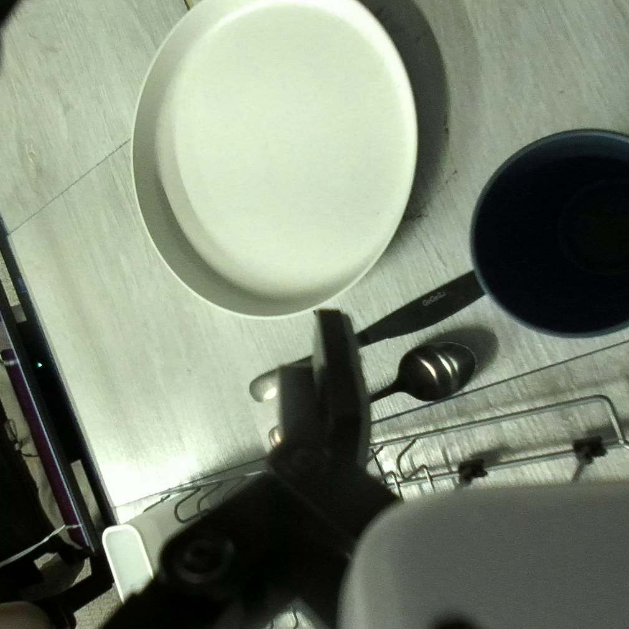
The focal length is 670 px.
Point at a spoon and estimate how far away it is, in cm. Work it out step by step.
Position in the image: (437, 364)
Endpoints: (422, 345), (422, 401)
Size in pixels = 401 - 345 = 56 px
True size ≈ 4.0 cm
Distance from the camera = focal length · true size / size in pixels = 670 · 4.0 / 56 = 47.9 cm
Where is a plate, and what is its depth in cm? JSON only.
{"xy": [275, 129], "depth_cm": 51.6}
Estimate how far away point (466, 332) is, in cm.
46.5
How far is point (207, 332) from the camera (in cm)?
58.7
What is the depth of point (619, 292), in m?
0.350
